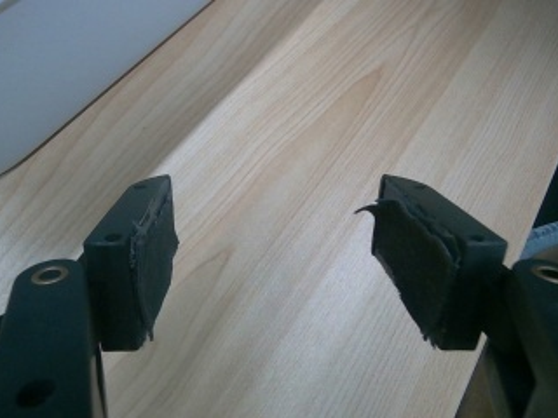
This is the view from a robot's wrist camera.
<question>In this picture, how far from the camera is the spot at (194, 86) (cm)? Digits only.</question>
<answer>19.3</answer>
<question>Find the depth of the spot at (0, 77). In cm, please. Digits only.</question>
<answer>11.3</answer>
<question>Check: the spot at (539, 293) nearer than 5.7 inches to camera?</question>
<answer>Yes</answer>
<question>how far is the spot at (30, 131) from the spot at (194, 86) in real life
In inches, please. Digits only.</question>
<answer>3.2</answer>
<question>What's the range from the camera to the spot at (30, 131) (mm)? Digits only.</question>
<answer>144</answer>
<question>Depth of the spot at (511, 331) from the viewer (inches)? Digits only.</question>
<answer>2.8</answer>
